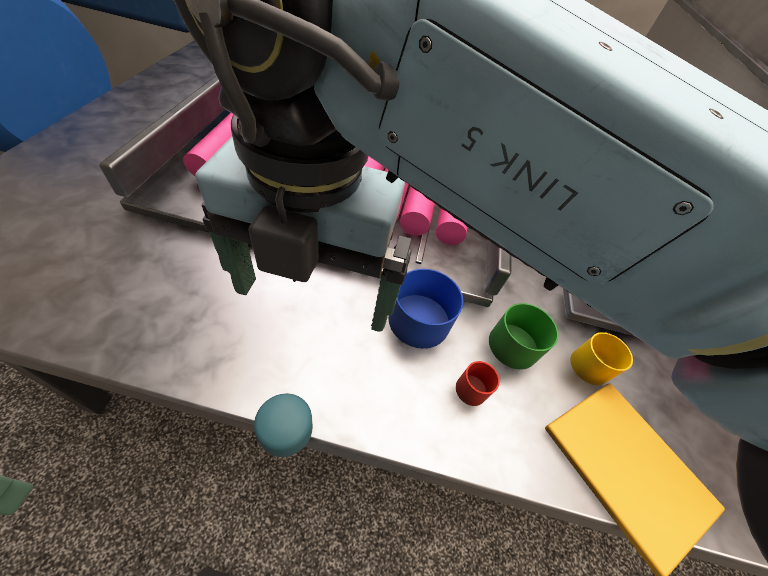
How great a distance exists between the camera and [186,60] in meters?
1.27

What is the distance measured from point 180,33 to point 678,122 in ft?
11.42

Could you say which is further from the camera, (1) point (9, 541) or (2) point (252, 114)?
(1) point (9, 541)

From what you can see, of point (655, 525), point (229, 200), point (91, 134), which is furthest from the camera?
point (91, 134)

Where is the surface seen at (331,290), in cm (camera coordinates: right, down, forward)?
(-11.1, 0.5, 74.6)

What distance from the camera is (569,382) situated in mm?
691

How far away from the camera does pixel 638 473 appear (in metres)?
0.59

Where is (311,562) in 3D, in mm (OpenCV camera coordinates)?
(-226, 855, 1096)

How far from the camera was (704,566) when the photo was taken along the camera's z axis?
4.052 ft

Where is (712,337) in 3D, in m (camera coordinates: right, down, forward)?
(0.100, 0.015, 0.108)

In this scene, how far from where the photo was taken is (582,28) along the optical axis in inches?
3.80

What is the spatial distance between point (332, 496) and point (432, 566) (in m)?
0.39

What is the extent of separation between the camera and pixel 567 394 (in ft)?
2.21

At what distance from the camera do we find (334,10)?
109 millimetres

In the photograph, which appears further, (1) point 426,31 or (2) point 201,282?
(2) point 201,282

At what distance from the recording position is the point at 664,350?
5.02 inches

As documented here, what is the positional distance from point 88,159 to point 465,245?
96.6 cm

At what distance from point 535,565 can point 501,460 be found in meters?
0.92

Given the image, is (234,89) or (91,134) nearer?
(234,89)

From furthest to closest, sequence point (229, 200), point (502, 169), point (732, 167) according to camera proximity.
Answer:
point (229, 200), point (502, 169), point (732, 167)

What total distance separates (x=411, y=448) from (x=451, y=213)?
1.712 ft

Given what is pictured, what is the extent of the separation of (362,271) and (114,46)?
9.461ft

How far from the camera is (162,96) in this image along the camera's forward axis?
3.625ft
